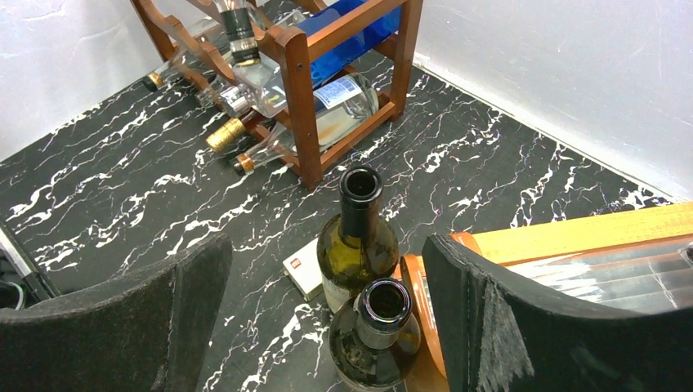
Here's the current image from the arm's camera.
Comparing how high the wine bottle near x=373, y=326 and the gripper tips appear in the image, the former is lower.
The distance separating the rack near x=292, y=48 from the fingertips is 261 millimeters.
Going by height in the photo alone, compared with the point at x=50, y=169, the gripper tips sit lower.
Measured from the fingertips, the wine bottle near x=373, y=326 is 68 millimeters away.
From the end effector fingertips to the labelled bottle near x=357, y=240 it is 123 millimeters.
